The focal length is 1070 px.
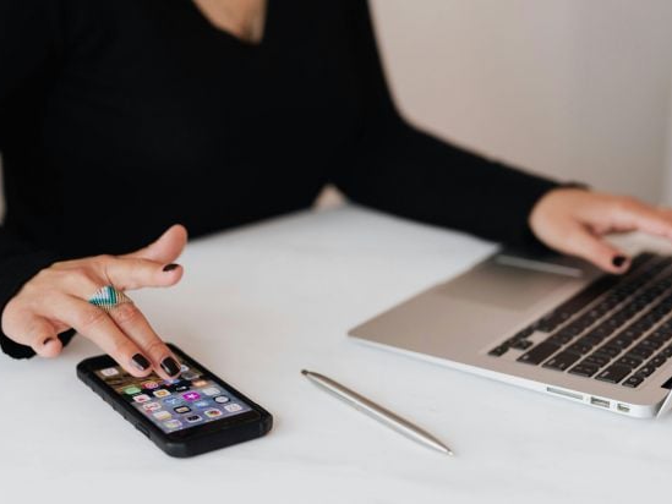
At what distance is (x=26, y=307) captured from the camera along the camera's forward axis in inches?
31.8

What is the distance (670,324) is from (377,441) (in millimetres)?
313

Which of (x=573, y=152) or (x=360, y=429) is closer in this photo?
(x=360, y=429)

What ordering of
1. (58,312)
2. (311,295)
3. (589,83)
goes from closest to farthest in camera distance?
1. (58,312)
2. (311,295)
3. (589,83)

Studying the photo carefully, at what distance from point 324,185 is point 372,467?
0.69m

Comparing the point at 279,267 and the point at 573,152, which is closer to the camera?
the point at 279,267

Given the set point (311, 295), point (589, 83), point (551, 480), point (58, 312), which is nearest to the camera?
point (551, 480)

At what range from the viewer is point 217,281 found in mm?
1021

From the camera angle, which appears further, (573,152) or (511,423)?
(573,152)

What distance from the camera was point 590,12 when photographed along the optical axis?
2440 millimetres

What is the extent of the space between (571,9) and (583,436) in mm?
1855

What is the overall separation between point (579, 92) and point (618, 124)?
16 cm

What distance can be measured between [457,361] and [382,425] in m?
0.11

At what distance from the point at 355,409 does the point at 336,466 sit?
3.2 inches

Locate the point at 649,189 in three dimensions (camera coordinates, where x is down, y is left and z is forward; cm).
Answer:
(-16, -79, 271)

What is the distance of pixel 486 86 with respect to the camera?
2.37 m

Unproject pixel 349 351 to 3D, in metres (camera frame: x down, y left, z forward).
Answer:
(0.08, -0.01, 0.86)

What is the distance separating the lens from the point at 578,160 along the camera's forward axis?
259 centimetres

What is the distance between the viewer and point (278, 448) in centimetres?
70

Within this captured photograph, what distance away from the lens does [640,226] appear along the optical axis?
42.2 inches

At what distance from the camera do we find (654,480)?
662 mm

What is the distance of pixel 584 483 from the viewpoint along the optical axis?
66cm

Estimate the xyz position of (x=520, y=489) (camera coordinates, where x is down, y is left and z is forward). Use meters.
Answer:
(0.14, -0.11, 0.65)
